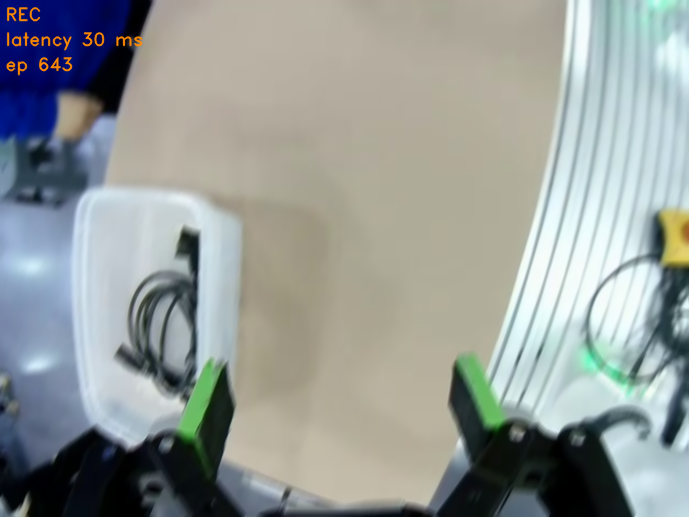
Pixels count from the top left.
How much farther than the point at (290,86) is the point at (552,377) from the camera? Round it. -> About 10 cm
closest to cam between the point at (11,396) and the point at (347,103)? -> The point at (347,103)
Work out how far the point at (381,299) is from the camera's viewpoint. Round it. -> About 46 cm
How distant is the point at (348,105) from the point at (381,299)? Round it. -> About 23 cm
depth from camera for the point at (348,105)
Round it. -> About 44 cm
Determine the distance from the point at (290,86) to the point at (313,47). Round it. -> About 6 cm
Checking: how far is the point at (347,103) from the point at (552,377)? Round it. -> About 51 cm
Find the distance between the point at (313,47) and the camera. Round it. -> About 44 cm
